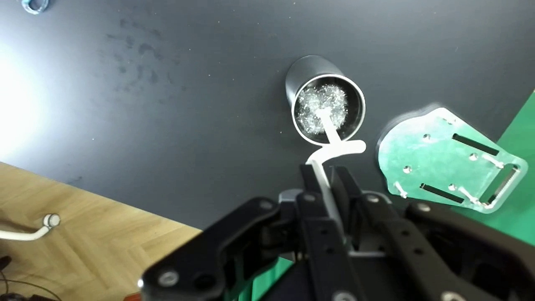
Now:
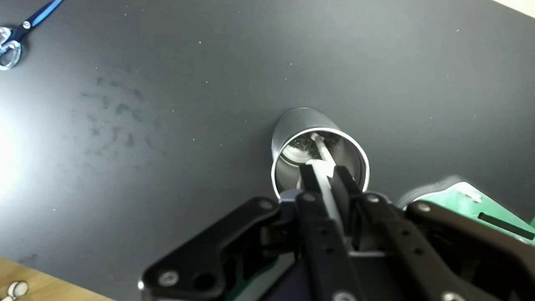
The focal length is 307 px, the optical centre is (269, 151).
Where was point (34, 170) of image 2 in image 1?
[72, 105]
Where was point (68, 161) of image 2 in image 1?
[100, 97]
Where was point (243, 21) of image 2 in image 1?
out of view
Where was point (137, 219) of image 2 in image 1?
[164, 146]
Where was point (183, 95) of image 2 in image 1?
[197, 34]
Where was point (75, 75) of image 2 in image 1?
[100, 17]
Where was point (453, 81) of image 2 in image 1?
[440, 16]
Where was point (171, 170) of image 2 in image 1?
[191, 103]
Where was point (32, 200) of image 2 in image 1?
[73, 132]
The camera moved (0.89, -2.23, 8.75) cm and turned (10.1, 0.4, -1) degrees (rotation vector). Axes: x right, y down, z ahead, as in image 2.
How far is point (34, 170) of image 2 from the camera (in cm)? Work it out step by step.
In image 1: (72, 105)
Lens distortion: small
Corrected for the turn = (72, 105) rotated by (-10.1, -0.4, 1) degrees = (72, 156)
Shift in x = 72 - 34 = 38 px
Pixels from centre = 72 - 269 = -197 px
Depth = (focal length * move right - pixels from centre * move ahead) / shift = (307 * 0.89 - (-197) * 8.75) / 38 = (273.23 - (-1723.75)) / 38 = 1996.98 / 38 = 52.6 cm
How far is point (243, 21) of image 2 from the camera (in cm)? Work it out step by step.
In image 1: out of view, so can't triangulate
Estimated depth ~ 46.4 cm
